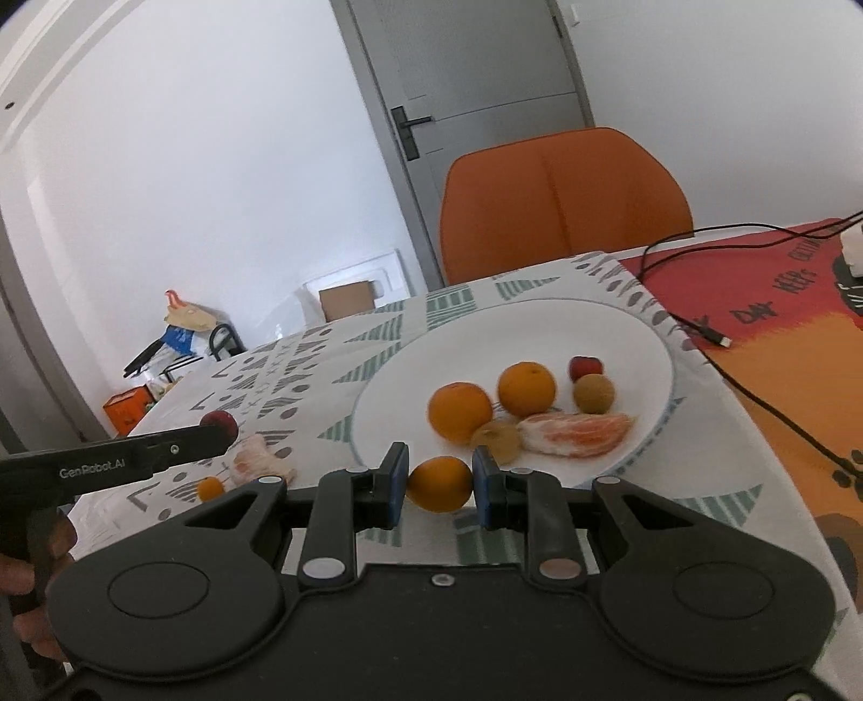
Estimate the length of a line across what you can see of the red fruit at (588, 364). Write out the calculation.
Real size ≈ 2.3 cm
Opposite edges: (568, 371), (601, 361)
Size in the image = √((601 - 568)² + (371 - 361)²) = 34 px
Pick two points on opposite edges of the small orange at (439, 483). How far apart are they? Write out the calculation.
Real size ≈ 1.9 cm
Opposite edges: (439, 456), (439, 513)
Size in the image = 513 - 456 = 57 px
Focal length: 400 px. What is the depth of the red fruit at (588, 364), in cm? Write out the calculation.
Distance from the camera = focal length · real size / size in the image = 400 · 2.3 / 34 = 27.1 cm
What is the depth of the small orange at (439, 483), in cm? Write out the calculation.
Distance from the camera = focal length · real size / size in the image = 400 · 1.9 / 57 = 13.3 cm
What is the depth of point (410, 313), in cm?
47.8
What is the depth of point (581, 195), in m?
0.69
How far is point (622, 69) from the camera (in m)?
0.97
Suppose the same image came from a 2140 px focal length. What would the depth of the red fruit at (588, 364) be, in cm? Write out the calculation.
Distance from the camera = focal length · real size / size in the image = 2140 · 2.3 / 34 = 144.8 cm
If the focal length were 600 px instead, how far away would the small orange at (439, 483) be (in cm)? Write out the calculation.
Distance from the camera = focal length · real size / size in the image = 600 · 1.9 / 57 = 20.0 cm
